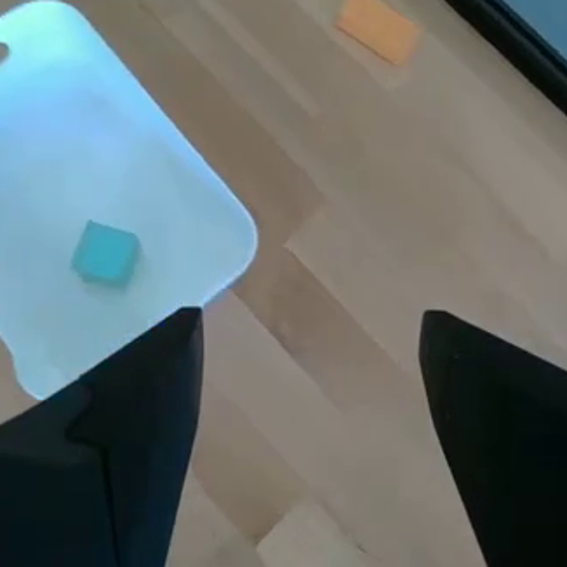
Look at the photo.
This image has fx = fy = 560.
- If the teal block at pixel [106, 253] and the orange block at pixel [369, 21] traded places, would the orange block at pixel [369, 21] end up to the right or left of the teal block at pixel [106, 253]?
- Left
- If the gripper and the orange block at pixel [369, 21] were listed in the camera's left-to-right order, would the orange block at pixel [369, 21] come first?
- No
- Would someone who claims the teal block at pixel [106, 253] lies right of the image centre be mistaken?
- Yes
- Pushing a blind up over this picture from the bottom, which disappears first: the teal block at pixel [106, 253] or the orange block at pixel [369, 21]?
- The teal block
